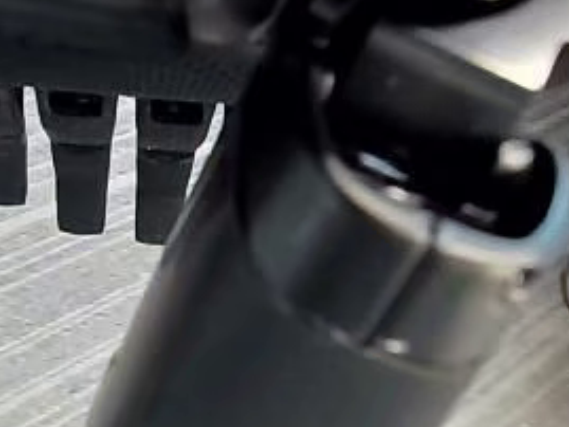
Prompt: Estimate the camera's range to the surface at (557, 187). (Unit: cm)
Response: 6.3

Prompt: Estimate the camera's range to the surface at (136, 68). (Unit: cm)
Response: 7.4

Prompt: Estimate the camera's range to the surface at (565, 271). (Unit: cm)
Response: 110.1

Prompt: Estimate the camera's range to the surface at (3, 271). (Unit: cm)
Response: 61.7

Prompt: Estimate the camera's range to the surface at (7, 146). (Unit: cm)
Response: 13.3

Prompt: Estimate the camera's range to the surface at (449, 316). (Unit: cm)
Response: 5.5

